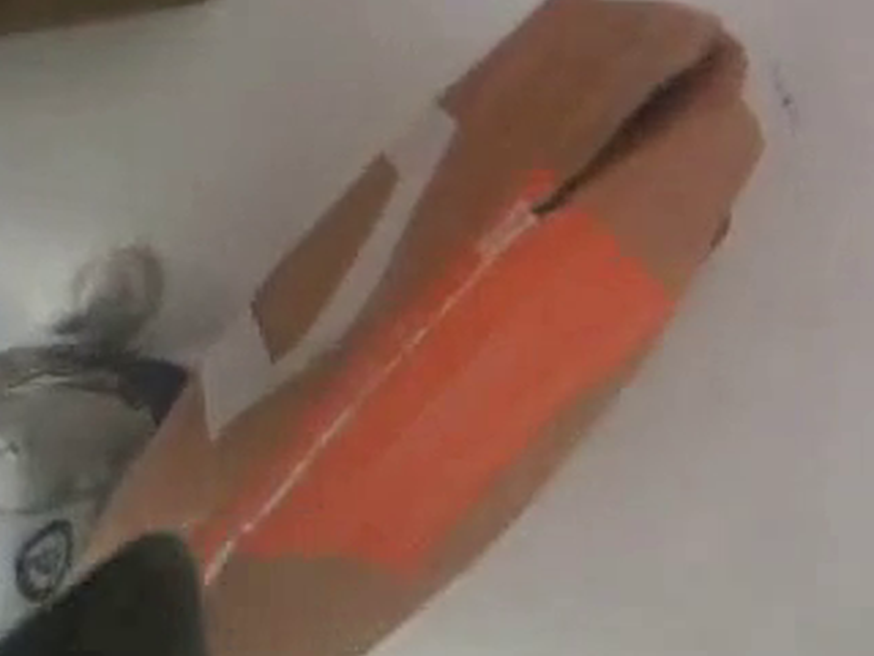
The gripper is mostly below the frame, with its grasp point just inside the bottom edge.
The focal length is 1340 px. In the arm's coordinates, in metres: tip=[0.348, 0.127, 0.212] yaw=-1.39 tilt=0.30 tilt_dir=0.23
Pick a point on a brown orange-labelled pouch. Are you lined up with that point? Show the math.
Brown orange-labelled pouch: at (482, 291)
Where the gripper would land: (566, 364)
Error right in the picture ≈ -0.012 m
Error up in the picture ≈ 0.027 m
Picture right, in the arm's axes = (cos(yaw), sin(yaw)) = (cos(-1.39), sin(-1.39)) = (0.180, -0.984)
Picture up, in the arm's axes = (-sin(yaw), cos(yaw)) = (0.984, 0.180)
Move = error right × picture right + error up × picture up = -0.012 × (0.180, -0.984) + 0.027 × (0.984, 0.180) = (0.024, 0.017) m
New position = tip + move = (0.348, 0.127) + (0.024, 0.017) = (0.372, 0.144) m
Length of the move = √(0.024² + 0.017²) = 0.029 m
Lined up (within 0.02 m)? 0.029 ≥ 0.02, so no
